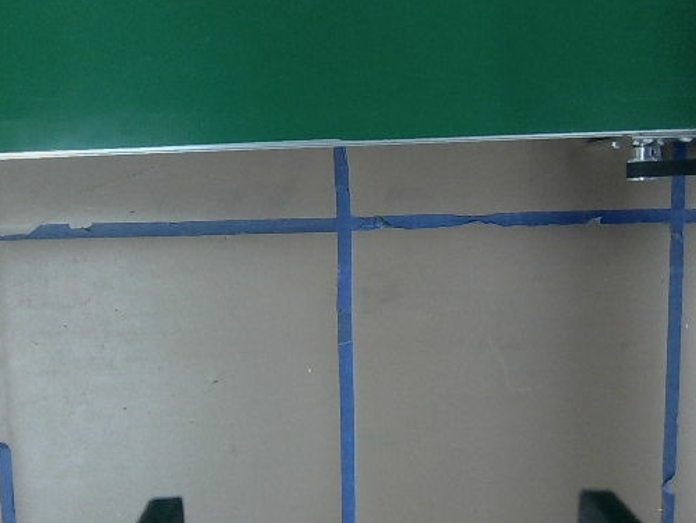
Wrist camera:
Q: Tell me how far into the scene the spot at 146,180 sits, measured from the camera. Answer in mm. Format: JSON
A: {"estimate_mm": 447}
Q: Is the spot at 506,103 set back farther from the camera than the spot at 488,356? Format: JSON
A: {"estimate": false}
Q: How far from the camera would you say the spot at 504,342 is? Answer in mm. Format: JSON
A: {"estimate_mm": 471}
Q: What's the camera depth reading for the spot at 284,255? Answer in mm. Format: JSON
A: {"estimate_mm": 457}
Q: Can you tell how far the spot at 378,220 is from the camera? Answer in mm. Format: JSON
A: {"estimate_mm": 458}
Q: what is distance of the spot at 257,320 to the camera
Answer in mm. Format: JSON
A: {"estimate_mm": 460}
